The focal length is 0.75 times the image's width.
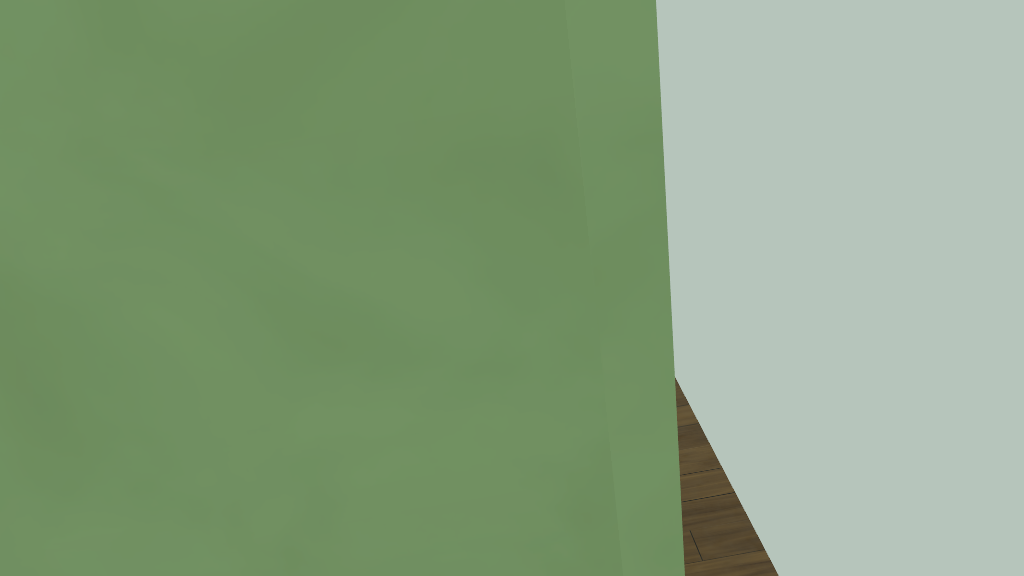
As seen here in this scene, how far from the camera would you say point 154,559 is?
0.901m

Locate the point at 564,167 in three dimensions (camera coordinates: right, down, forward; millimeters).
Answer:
(50, -115, 736)

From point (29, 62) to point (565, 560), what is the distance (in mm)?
778

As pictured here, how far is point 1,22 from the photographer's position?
24.88 inches

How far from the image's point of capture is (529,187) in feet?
2.433

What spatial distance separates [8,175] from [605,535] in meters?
0.745

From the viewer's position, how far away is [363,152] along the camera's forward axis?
27.96 inches

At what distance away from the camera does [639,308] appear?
32.06 inches

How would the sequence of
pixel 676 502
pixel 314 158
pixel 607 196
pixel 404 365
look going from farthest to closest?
pixel 676 502 → pixel 404 365 → pixel 607 196 → pixel 314 158

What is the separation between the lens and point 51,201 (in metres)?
0.702

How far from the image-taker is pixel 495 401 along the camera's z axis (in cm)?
84.9

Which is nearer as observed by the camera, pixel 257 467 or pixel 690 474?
pixel 257 467

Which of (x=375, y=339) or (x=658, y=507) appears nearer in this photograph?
(x=375, y=339)

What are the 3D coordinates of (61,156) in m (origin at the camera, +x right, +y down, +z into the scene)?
(-0.399, -0.116, 0.685)

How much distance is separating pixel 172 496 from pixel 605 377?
19.71 inches

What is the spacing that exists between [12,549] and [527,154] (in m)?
0.731

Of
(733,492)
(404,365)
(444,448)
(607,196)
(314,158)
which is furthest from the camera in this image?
(733,492)

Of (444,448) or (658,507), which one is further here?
(658,507)

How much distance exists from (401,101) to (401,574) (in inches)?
22.89

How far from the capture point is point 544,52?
2.251ft

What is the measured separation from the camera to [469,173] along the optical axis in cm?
72.9

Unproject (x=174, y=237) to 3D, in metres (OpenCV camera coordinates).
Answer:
(-0.318, -0.048, 0.729)

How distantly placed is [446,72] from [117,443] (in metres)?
0.528
